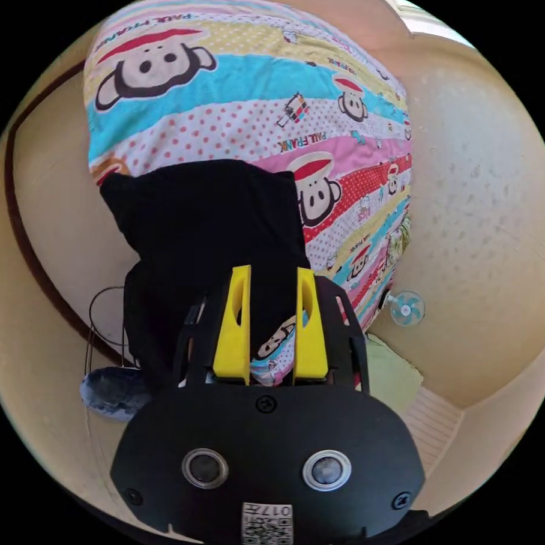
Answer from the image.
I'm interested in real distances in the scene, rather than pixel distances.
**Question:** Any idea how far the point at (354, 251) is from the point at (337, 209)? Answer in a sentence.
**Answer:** The distance of the point at (354, 251) from the point at (337, 209) is about 27.0 cm.

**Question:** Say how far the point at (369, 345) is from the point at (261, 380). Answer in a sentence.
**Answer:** Measured point to point, the point at (369, 345) and the point at (261, 380) are 236.2 cm apart.

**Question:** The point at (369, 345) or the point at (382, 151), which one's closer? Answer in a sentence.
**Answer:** Checking the point at (382, 151) against the point at (369, 345), the one with less depth is the point at (382, 151).

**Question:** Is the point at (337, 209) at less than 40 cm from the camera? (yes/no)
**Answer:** no

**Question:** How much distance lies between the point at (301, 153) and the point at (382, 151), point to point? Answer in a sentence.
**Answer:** The point at (301, 153) and the point at (382, 151) are 58.5 cm apart.

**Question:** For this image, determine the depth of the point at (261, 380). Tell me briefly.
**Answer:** The point at (261, 380) sits 59.0 cm from the camera.

